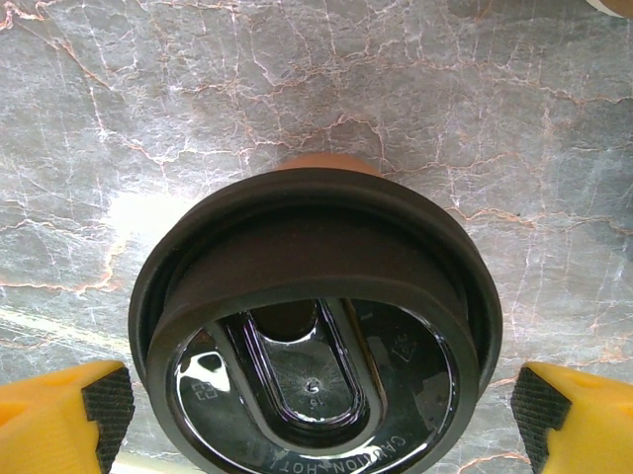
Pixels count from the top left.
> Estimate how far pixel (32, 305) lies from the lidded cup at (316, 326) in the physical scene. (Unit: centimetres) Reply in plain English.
In the real scene, the lidded cup at (316, 326) and pixel (32, 305) are separated by 20.1 centimeters, point to point.
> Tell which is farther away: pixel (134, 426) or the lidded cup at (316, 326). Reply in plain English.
Out of pixel (134, 426) and the lidded cup at (316, 326), the one further from the camera is pixel (134, 426).
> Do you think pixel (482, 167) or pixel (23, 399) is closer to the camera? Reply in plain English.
Between pixel (23, 399) and pixel (482, 167), the nearer to the camera turns out to be pixel (23, 399).
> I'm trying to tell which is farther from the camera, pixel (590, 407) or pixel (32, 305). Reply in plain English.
Of the pair pixel (590, 407) and pixel (32, 305), the one farther out is pixel (32, 305).
